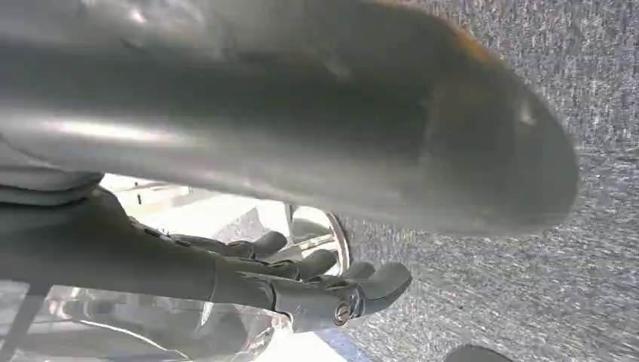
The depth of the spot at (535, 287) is 62.1 cm.
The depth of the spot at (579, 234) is 54.1 cm.
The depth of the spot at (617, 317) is 52.2 cm.
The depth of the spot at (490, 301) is 70.8 cm.
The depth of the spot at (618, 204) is 49.0 cm.
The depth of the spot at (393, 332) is 99.9 cm.
